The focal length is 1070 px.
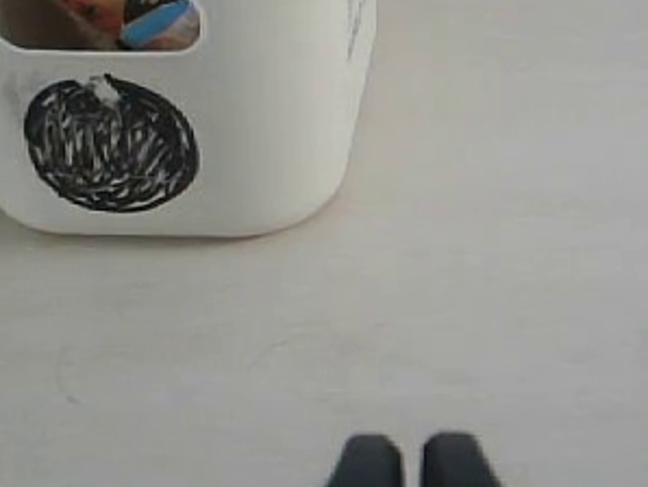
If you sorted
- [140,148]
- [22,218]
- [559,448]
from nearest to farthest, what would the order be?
[559,448]
[140,148]
[22,218]

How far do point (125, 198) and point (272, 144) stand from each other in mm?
66

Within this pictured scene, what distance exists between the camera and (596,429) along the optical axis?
1.174ft

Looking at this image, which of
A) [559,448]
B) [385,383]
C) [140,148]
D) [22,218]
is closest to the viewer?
[559,448]

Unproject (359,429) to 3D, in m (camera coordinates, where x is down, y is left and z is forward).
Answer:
(0.064, -0.012, 0.368)

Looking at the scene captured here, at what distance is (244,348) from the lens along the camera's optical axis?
1.333ft

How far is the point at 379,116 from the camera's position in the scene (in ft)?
1.780

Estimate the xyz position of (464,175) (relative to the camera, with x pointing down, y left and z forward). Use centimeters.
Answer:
(-3.2, -6.5, 49.2)

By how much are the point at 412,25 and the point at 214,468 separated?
1.142ft

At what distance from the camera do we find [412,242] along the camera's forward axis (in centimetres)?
45.3

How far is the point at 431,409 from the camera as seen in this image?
373 millimetres

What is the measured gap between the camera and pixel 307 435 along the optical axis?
0.368m

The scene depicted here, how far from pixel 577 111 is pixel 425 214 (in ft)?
0.388

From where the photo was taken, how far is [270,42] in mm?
400

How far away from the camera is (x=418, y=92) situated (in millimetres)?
561

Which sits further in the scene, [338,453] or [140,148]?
[140,148]

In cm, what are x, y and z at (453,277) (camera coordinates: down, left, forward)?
(1.4, -5.2, 43.0)

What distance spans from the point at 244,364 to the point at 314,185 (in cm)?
9.5

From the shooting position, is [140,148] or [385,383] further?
[140,148]

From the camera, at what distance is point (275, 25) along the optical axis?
397mm

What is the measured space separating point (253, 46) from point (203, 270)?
0.100 metres

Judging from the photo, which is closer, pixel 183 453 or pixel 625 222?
pixel 183 453

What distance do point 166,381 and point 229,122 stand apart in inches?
3.98
